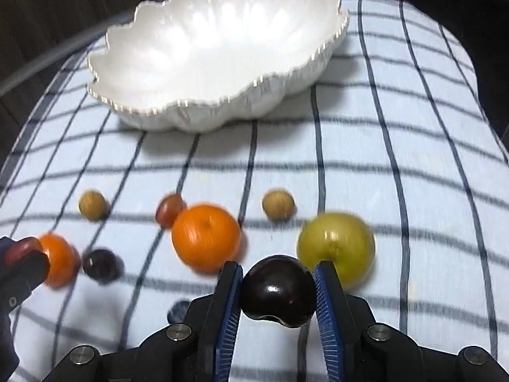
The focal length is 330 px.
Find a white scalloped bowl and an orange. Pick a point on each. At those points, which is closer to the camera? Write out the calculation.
White scalloped bowl: pixel (221, 52), depth ≈ 37.7 cm
Orange: pixel (206, 234), depth ≈ 20.4 cm
Compare the depths: 20.4 < 37.7
Answer: orange
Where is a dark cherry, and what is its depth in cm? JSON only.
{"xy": [277, 289], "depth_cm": 10.8}
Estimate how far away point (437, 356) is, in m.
0.064
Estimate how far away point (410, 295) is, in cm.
19.3
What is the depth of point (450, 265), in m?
0.198
